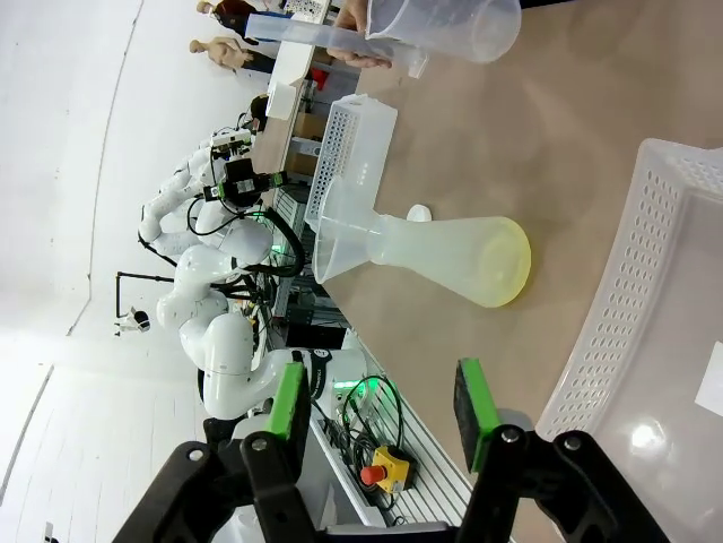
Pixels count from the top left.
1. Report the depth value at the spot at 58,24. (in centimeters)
292.5cm
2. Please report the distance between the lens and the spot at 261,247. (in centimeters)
90.6cm
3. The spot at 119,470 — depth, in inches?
92.6in
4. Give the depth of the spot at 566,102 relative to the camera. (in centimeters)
38.8cm
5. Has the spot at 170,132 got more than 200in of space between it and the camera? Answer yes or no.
no
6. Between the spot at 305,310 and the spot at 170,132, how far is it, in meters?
3.246m
